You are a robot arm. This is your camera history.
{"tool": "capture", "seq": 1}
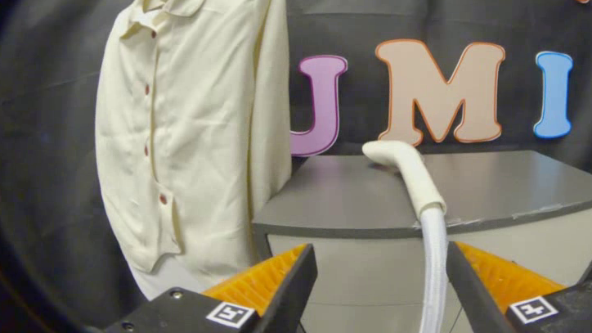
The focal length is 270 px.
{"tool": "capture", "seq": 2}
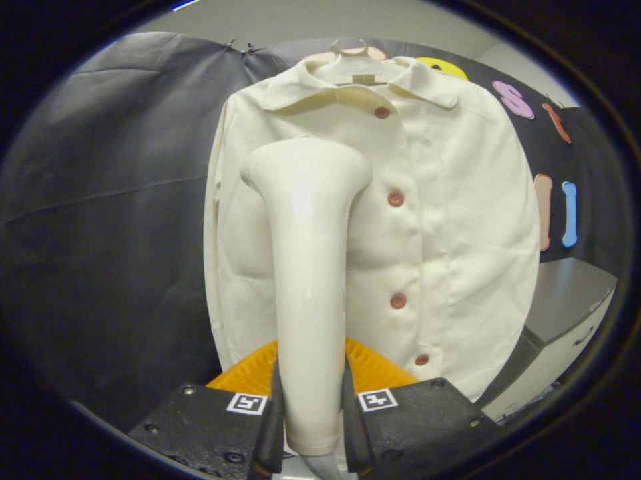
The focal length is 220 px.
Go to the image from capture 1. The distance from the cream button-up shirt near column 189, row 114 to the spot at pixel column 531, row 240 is 47.2 cm.
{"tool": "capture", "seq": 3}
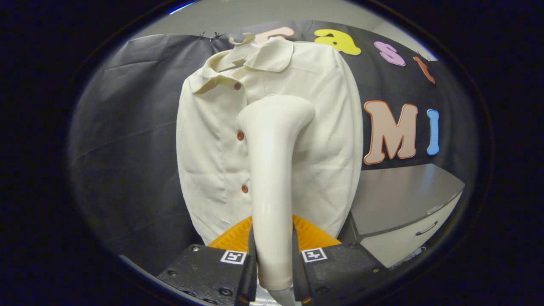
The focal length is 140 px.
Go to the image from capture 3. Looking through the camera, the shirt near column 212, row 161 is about 24.7 cm away.
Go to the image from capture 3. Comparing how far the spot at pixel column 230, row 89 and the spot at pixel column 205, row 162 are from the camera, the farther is the spot at pixel column 205, row 162.
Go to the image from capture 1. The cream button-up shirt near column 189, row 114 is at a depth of 33.3 cm.
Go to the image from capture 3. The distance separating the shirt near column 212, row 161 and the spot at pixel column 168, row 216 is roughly 39.8 cm.
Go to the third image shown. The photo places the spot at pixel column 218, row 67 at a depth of 22.1 cm.
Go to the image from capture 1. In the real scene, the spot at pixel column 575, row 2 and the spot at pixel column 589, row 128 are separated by 51.3 cm, point to point.
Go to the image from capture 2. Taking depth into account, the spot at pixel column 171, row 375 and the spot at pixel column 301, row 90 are 55.8 cm apart.
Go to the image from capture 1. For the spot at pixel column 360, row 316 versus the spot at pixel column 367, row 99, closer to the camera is the spot at pixel column 360, row 316.
